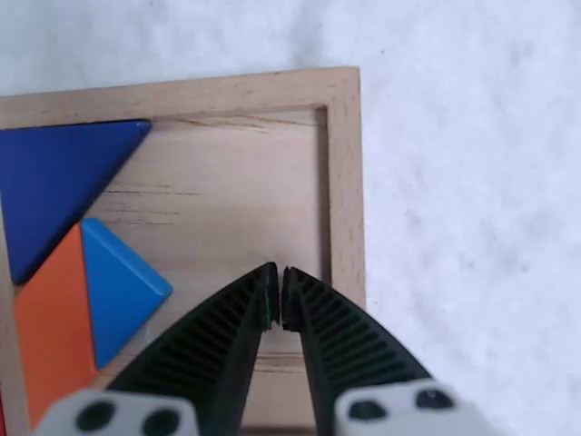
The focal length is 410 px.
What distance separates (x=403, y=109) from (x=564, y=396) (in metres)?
0.10

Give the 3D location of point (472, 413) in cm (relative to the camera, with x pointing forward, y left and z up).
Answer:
(7.4, -3.2, -3.5)

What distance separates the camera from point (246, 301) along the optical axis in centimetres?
11.3

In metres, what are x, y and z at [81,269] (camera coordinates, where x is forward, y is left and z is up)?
(0.133, 0.070, -0.016)

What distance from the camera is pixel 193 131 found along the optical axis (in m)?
0.13

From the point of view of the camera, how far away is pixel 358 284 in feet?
0.43

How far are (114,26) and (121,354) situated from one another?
0.11 m

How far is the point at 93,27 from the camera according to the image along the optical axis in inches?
5.08

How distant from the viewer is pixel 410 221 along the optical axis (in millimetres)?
130

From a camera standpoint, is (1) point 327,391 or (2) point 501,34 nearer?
(1) point 327,391

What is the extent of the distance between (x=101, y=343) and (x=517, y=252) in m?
0.14

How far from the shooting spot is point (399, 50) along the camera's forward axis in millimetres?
123

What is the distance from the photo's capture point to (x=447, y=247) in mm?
129

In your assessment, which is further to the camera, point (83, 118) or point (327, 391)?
point (83, 118)

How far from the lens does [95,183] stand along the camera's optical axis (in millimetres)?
131

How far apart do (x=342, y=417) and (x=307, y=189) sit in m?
0.07

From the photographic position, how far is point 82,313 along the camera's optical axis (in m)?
0.13

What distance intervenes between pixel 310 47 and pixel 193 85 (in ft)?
0.12

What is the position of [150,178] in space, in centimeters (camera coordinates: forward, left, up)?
(13.4, 4.8, 1.3)

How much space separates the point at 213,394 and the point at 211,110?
0.274 ft
